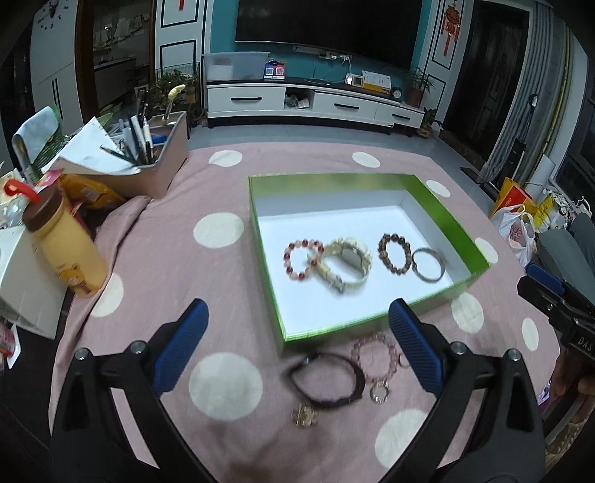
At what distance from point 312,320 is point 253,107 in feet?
5.76

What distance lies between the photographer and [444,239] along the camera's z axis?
298mm

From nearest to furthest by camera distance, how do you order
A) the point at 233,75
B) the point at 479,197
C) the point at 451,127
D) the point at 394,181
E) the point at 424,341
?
1. the point at 424,341
2. the point at 394,181
3. the point at 233,75
4. the point at 479,197
5. the point at 451,127

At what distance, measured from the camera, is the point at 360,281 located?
249mm

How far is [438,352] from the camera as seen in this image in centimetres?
6.4

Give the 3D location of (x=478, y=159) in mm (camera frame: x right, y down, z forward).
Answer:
(2066, -870, 1893)

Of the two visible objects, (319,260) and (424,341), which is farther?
(319,260)

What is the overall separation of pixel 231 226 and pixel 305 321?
168 millimetres

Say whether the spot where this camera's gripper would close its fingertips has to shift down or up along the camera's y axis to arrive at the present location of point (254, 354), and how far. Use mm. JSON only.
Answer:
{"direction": "down", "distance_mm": 83}

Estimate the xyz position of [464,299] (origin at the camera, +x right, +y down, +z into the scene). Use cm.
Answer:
(25.3, 9.7, 26.7)

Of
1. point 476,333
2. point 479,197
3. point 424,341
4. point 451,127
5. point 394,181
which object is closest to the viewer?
point 424,341

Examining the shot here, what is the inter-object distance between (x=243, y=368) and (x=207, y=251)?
0.15 meters

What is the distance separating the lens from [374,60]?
1593 millimetres

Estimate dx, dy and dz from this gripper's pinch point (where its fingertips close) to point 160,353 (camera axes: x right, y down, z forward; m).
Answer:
(-0.048, 0.007, -0.068)

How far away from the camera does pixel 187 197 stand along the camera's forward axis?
34.9cm

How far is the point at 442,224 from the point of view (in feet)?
0.98

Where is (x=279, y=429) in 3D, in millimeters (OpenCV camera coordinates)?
(-16, 176, 151)

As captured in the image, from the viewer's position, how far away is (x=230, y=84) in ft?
4.47

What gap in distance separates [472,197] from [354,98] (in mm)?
1284

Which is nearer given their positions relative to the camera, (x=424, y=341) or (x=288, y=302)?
(x=424, y=341)

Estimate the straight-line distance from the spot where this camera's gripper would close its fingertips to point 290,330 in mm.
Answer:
113

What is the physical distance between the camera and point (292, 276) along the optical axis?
267mm

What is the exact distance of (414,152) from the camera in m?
1.79

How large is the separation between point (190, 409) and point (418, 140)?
2.72m

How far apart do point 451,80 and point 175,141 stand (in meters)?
3.04

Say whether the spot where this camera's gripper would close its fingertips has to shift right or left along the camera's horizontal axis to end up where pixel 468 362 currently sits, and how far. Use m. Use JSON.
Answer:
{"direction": "right", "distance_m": 0.059}
